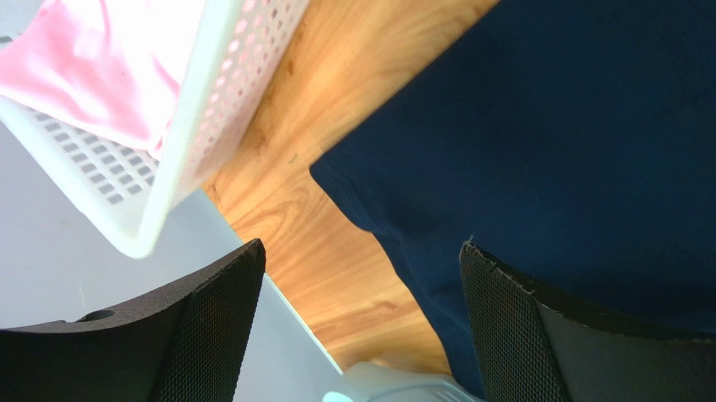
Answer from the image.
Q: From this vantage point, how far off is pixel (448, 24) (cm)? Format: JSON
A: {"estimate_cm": 18.2}
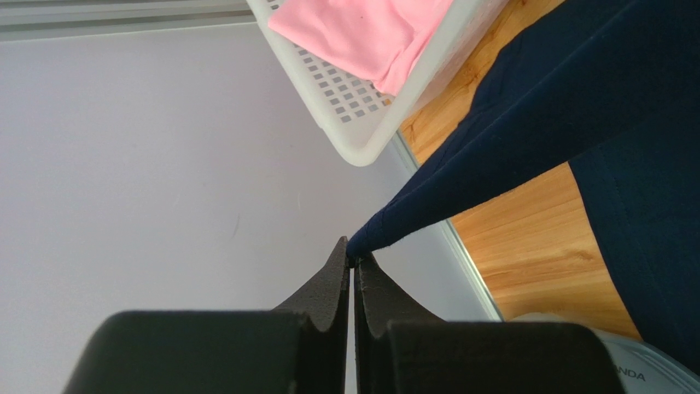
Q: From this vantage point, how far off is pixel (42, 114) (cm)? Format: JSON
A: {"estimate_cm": 33.7}
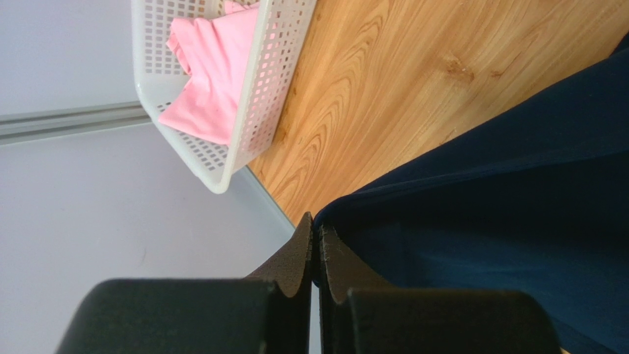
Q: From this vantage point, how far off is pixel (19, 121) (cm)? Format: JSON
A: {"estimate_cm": 49.1}
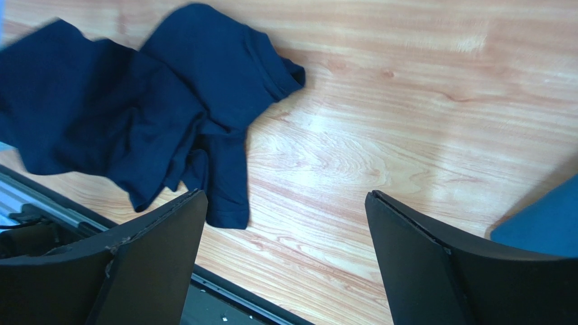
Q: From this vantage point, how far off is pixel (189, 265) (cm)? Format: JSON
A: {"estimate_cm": 12.6}
